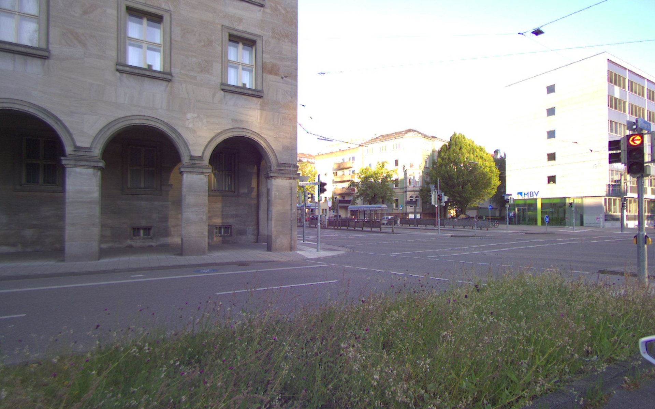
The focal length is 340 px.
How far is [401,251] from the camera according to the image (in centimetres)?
1527

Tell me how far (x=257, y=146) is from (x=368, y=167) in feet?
161

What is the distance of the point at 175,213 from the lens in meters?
16.0

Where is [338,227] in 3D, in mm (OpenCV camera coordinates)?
(919, 2122, 36018)

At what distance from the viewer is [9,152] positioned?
13011mm

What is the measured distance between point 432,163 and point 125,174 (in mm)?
60326

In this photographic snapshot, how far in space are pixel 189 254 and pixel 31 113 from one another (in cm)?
669

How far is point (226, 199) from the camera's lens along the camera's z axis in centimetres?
1717

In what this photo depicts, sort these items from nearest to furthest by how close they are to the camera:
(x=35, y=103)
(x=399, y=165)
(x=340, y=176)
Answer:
(x=35, y=103)
(x=399, y=165)
(x=340, y=176)

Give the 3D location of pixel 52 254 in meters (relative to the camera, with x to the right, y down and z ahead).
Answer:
(-9.93, 1.64, 12.01)

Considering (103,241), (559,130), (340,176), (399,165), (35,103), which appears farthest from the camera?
(340,176)

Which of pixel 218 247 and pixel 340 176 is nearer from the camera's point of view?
pixel 218 247

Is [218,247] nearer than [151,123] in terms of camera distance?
No

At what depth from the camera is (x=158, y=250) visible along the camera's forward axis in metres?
13.6

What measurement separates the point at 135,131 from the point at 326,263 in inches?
425

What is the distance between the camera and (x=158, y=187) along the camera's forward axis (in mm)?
15528

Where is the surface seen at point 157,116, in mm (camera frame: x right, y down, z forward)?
(-6461, -3241, 12538)

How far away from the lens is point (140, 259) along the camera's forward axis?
37.6 feet

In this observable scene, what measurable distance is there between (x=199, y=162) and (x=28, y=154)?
684cm

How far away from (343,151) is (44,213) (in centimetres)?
6498

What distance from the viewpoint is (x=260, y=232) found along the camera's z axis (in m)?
17.9

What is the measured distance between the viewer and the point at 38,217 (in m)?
13.5

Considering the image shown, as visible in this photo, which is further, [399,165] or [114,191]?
[399,165]
